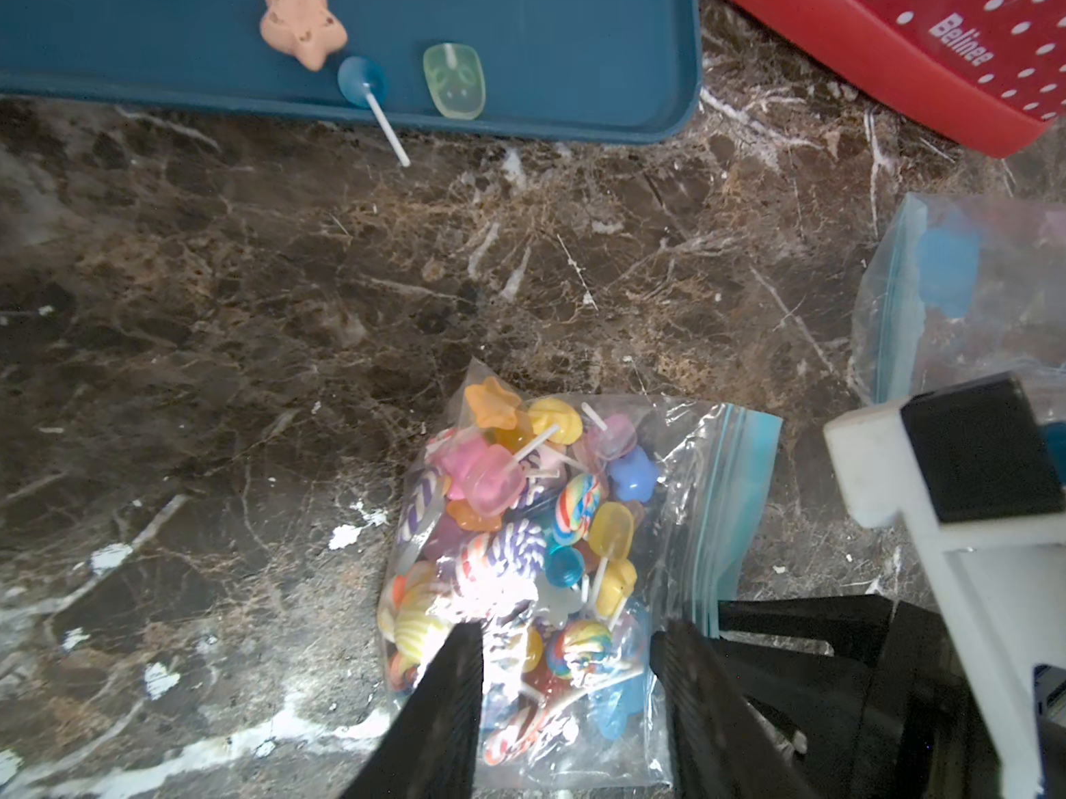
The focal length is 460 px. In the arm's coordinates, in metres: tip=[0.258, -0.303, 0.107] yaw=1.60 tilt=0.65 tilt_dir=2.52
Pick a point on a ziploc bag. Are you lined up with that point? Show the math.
Ziploc bag: at (580, 515)
Where the gripper would land if lowered vertically: (485, 552)
Offset right in the image ≈ 0.037 m
Offset up in the image ≈ 0.008 m
Image right, in the arm's axes = (cos(yaw), sin(yaw)) = (cos(1.60), sin(1.60)) = (-0.029, 1.000)
Image up, in the arm's axes = (-sin(yaw), cos(yaw)) = (-1.000, -0.029)
Move = offset right × image right + offset up × image up = 0.037 × (-0.029, 1.000) + 0.008 × (-1.000, -0.029) = (-0.009, 0.037) m
New position = tip + move = (0.258, -0.303) + (-0.009, 0.037) = (0.249, -0.266) m
Distance to move = √((-0.009)² + 0.037²) = 0.038 m
Lined up (within 0.02 m)? 0.038 ≥ 0.02, so no
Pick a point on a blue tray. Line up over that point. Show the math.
Blue tray: at (589, 48)
Where the gripper would land if lowered vertically: (485, 552)
Offset right in the image ≈ 0.047 m
Offset up in the image ≈ 0.191 m
Image right, in the arm's axes = (cos(yaw), sin(yaw)) = (cos(1.60), sin(1.60)) = (-0.029, 1.000)
Image up, in the arm's axes = (-sin(yaw), cos(yaw)) = (-1.000, -0.029)
Move = offset right × image right + offset up × image up = 0.047 × (-0.029, 1.000) + 0.191 × (-1.000, -0.029) = (-0.192, 0.041) m
New position = tip + move = (0.258, -0.303) + (-0.192, 0.041) = (0.066, -0.262) m
Distance to move = √((-0.192)² + 0.041²) = 0.196 m
Lined up to begin with (within 0.02 m)? 0.196 ≥ 0.02, so no
